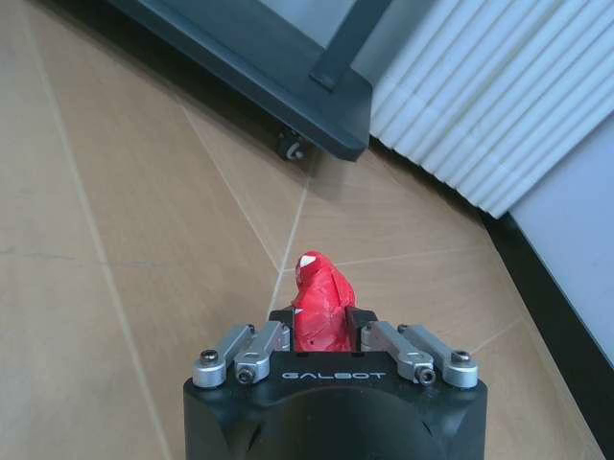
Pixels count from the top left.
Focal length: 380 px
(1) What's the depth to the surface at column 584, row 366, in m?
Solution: 0.501 m
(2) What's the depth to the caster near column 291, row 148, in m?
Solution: 0.477 m
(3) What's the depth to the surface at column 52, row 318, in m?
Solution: 0.201 m
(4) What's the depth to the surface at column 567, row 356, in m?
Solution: 0.526 m
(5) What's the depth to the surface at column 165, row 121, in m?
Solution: 0.404 m
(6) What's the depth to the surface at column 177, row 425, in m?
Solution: 0.202 m
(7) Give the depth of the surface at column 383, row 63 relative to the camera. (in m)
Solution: 0.780 m
